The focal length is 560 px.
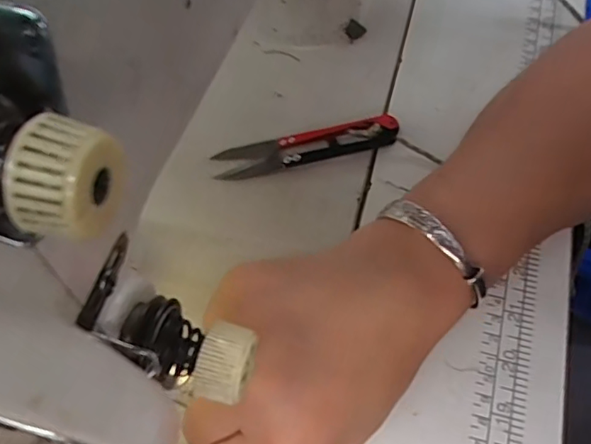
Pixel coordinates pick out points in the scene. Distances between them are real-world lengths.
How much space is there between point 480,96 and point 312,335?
0.206 m

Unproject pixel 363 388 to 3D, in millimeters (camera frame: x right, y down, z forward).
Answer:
(25, 60, 200)

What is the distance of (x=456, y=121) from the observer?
1.071 feet

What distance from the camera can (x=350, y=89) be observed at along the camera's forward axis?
1.135ft

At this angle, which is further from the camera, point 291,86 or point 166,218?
point 291,86

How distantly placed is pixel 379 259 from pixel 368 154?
11.0 cm

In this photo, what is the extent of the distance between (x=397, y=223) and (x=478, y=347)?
0.285ft

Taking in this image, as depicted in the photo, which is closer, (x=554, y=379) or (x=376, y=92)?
(x=554, y=379)

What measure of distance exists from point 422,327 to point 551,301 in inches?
4.02

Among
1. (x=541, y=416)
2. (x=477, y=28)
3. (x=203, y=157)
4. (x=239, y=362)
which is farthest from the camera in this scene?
(x=477, y=28)

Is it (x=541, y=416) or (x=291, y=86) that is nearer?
(x=541, y=416)

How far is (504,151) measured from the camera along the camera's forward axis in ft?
0.798

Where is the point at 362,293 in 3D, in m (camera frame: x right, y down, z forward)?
(0.026, 0.028, 0.215)

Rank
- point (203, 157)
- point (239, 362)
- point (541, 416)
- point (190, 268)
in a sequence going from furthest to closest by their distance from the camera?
point (203, 157), point (190, 268), point (541, 416), point (239, 362)

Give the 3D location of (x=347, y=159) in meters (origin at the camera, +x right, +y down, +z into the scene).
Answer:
(0.030, -0.036, 0.319)

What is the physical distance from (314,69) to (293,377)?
0.221 meters

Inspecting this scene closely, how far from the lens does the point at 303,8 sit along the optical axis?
331 millimetres

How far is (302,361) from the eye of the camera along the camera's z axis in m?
0.194

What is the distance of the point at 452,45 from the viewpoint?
1.176 ft

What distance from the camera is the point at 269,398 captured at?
0.189 metres

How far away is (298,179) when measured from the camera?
0.314 metres

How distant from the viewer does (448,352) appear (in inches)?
10.58
